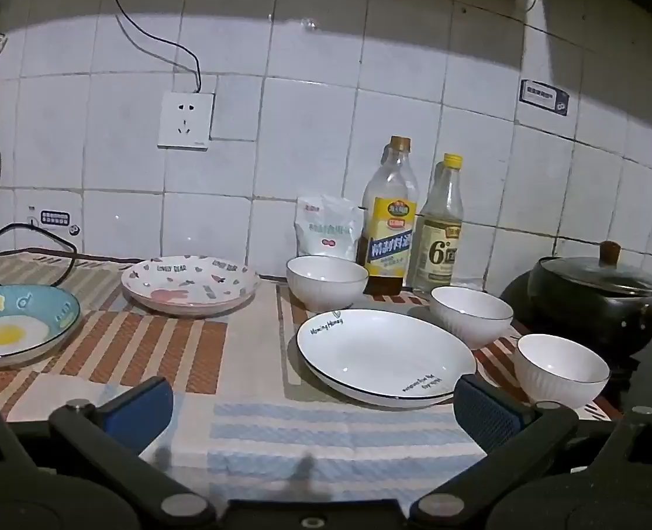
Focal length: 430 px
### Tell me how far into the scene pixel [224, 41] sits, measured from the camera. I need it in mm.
638

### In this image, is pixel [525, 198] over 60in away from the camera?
No.

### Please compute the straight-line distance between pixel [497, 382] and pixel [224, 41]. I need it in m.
0.649

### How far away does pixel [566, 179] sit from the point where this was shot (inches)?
30.8

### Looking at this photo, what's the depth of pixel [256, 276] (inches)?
25.3

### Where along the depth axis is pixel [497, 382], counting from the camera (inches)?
19.1

